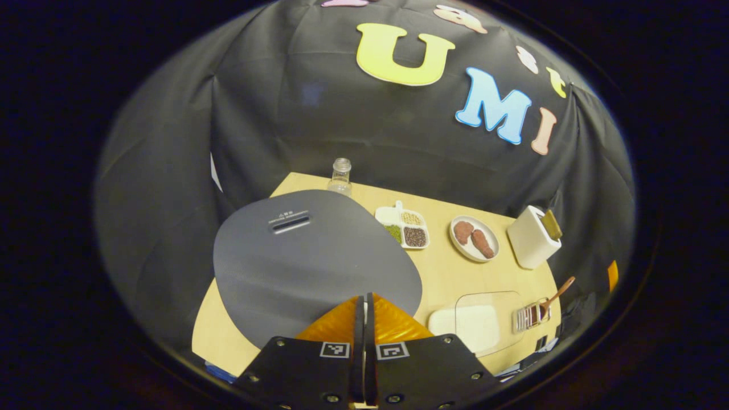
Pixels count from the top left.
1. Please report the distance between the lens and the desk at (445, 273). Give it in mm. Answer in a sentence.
The camera sees the desk at (445, 273) at a depth of 438mm.
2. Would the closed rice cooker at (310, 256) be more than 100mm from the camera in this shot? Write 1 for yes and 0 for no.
1
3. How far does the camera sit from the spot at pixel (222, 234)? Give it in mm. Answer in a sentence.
The spot at pixel (222, 234) sits 173mm from the camera.
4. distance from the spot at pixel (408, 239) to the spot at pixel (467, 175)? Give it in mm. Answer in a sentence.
The vector from the spot at pixel (408, 239) to the spot at pixel (467, 175) has a length of 455mm.
